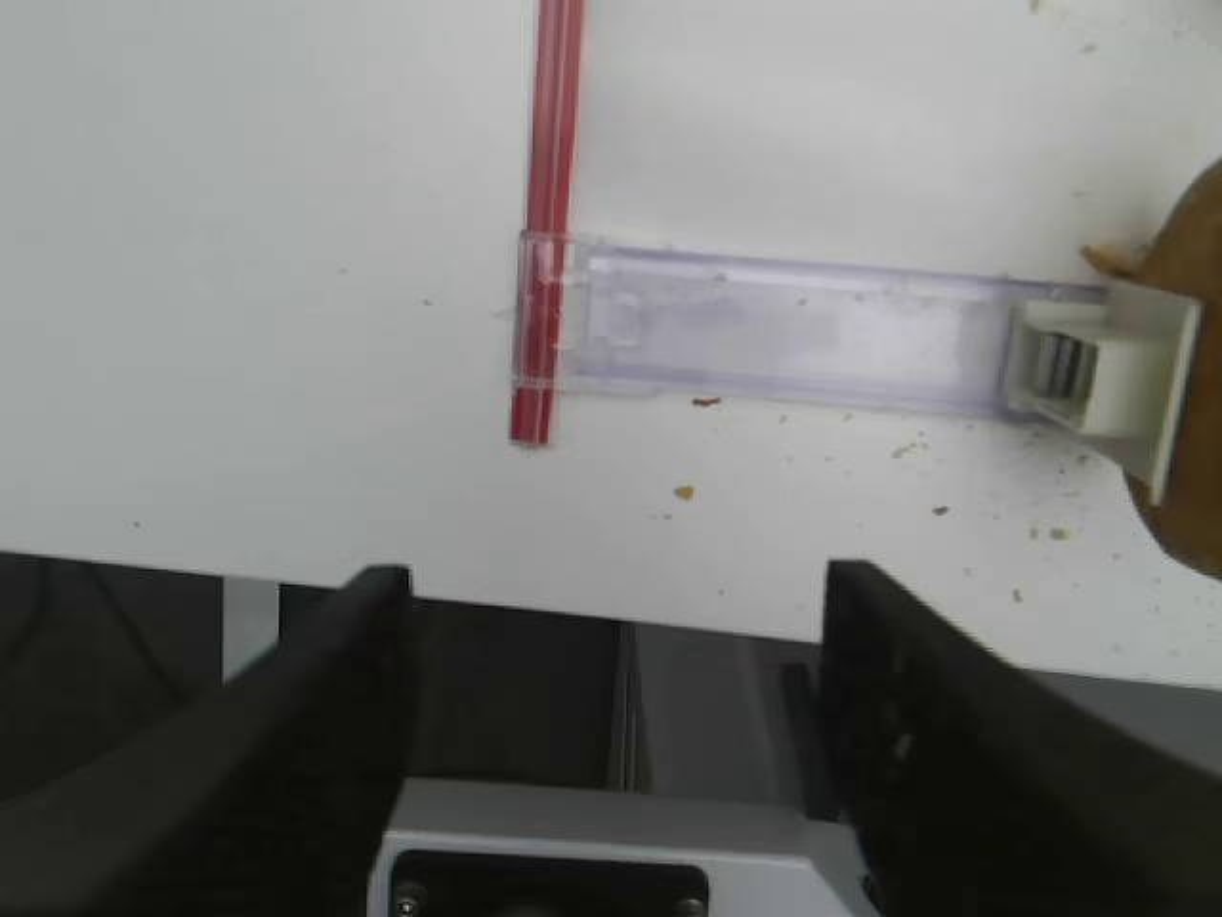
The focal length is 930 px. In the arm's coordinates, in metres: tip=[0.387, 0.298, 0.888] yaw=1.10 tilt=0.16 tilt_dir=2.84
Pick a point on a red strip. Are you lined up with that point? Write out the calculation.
Red strip: pixel (558, 67)
Going straight down, the gripper lands at: (625, 420)
Offset right in the picture ≈ -0.015 m
Offset up in the picture ≈ 0.085 m
Picture right, in the arm's axes = (cos(yaw), sin(yaw)) = (cos(1.10), sin(1.10)) = (0.454, 0.891)
Picture up, in the arm's axes = (-sin(yaw), cos(yaw)) = (-0.891, 0.454)
Move = offset right × picture right + offset up × picture up = -0.015 × (0.454, 0.891) + 0.085 × (-0.891, 0.454) = (-0.083, 0.025) m
New position = tip + move = (0.387, 0.298) + (-0.083, 0.025) = (0.304, 0.323) m
Distance to move = √((-0.083)² + 0.025²) = 0.087 m
Lined up (within 0.02 m)? 0.087 ≥ 0.02, so no
